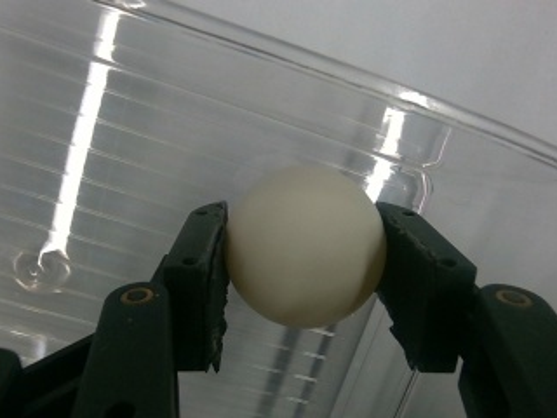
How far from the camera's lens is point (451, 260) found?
0.241 ft

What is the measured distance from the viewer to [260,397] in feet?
0.531

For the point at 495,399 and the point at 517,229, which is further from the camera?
the point at 517,229

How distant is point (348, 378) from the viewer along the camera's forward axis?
6.49 inches

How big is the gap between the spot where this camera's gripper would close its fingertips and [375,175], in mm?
49

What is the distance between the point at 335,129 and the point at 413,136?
31 millimetres

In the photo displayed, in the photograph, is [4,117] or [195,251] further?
[4,117]

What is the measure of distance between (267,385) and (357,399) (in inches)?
1.65

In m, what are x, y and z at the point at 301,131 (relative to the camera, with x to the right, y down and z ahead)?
(0.009, -0.029, 0.140)

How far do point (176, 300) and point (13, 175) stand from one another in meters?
0.102

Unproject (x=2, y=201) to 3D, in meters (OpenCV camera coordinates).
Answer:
(-0.101, -0.003, 0.134)

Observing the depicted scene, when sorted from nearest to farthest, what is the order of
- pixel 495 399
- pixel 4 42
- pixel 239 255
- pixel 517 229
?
pixel 495 399 → pixel 239 255 → pixel 4 42 → pixel 517 229

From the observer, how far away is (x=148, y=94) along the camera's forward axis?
0.132 metres

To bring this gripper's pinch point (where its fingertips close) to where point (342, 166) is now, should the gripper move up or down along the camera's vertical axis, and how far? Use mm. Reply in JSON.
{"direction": "up", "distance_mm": 24}

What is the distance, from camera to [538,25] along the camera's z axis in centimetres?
14.1

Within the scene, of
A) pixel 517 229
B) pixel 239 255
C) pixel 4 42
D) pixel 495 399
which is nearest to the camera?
pixel 495 399

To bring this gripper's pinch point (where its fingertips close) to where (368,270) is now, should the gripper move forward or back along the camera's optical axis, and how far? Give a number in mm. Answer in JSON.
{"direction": "back", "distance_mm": 29}

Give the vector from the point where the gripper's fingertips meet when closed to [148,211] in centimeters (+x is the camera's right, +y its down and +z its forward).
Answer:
(-5.5, -0.7, 2.6)

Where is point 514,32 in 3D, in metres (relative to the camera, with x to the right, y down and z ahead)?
(0.087, -0.065, 0.141)

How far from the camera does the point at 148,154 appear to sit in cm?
13.6

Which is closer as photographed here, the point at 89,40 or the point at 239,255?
the point at 239,255

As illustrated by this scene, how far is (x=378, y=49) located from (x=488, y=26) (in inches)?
1.64

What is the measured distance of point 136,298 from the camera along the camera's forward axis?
6.9 cm

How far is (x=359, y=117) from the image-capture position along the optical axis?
142mm

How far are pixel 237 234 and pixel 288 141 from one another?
62 millimetres

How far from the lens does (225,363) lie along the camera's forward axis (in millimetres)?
157
